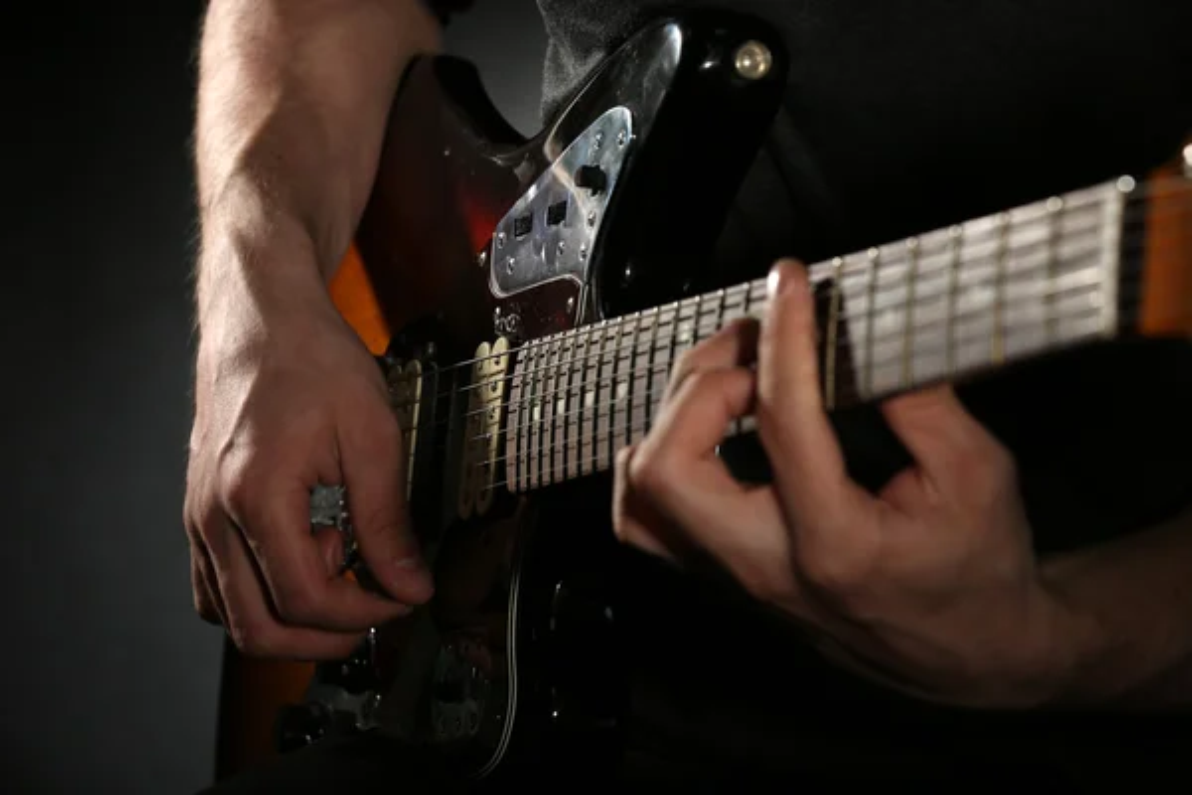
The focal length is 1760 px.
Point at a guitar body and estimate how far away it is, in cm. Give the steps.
Location: (505, 295)
Edge pixels: (404, 736), (642, 32)
Span in pixels = √((642 − 404)² + (736 − 32)²) = 743 px
Actual span ≈ 28.0 cm
Depth = focal length × actual span / span in pixels = 1760 × 28.0 / 743 = 66.3 cm
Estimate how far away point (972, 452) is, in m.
0.49
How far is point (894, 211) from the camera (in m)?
0.65
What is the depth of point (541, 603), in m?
0.64
